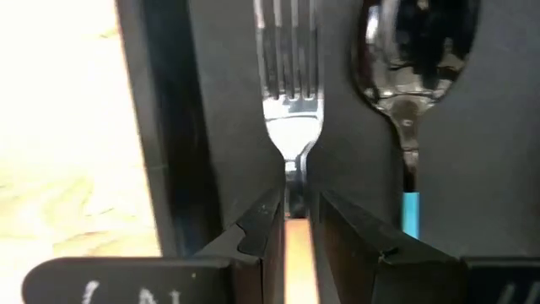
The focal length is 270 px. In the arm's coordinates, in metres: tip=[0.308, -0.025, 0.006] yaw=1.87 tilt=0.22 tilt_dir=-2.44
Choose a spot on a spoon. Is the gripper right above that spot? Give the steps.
Spoon: at (413, 76)
Where the gripper would land: (297, 196)
Error right in the picture ≈ 0.043 m
Error up in the picture ≈ 0.048 m
Picture right, in the arm's axes = (cos(yaw), sin(yaw)) = (cos(1.87), sin(1.87)) = (-0.295, 0.956)
Picture up, in the arm's axes = (-sin(yaw), cos(yaw)) = (-0.956, -0.295)
Move = error right × picture right + error up × picture up = 0.043 × (-0.295, 0.956) + 0.048 × (-0.956, -0.295) = (-0.059, 0.027) m
New position = tip + move = (0.308, -0.025) + (-0.059, 0.027) = (0.249, 0.002) m
Length of the move = √((-0.059)² + 0.027²) = 0.065 m
Lined up (within 0.02 m)? 0.065 ≥ 0.02, so no
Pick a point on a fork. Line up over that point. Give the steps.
Fork: at (290, 110)
Where the gripper would land: (297, 196)
Error right in the picture ≈ -0.003 m
Error up in the picture ≈ 0.037 m
Picture right, in the arm's axes = (cos(yaw), sin(yaw)) = (cos(1.87), sin(1.87)) = (-0.295, 0.956)
Picture up, in the arm's axes = (-sin(yaw), cos(yaw)) = (-0.956, -0.295)
Move = error right × picture right + error up × picture up = -0.003 × (-0.295, 0.956) + 0.037 × (-0.956, -0.295) = (-0.034, -0.014) m
New position = tip + move = (0.308, -0.025) + (-0.034, -0.014) = (0.274, -0.039) m
Length of the move = √((-0.034)² + (-0.014)²) = 0.037 m
Already lined up (within 0.02 m)? 0.037 ≥ 0.02, so no
